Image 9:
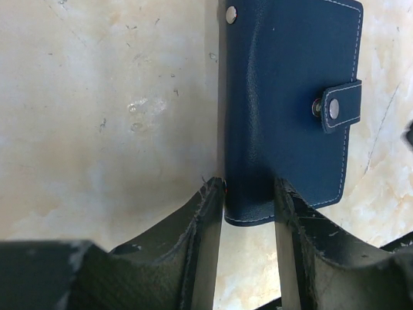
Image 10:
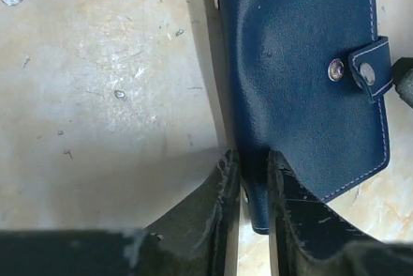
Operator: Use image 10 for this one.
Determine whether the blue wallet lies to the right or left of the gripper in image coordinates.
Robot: right
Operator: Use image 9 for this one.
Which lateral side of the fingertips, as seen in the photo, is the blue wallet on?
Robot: right
